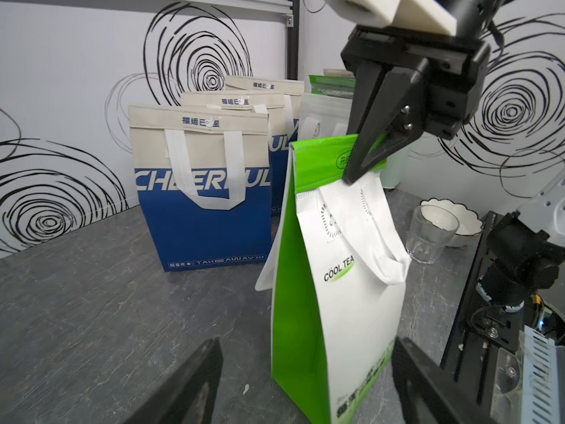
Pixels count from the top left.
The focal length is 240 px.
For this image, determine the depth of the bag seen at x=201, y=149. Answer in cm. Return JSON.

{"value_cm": 35.7}

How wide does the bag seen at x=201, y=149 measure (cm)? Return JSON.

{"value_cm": 19.5}

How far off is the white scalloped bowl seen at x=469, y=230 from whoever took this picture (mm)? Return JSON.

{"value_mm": 519}

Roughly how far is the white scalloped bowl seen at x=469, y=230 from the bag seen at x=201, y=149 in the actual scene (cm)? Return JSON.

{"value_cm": 55.5}

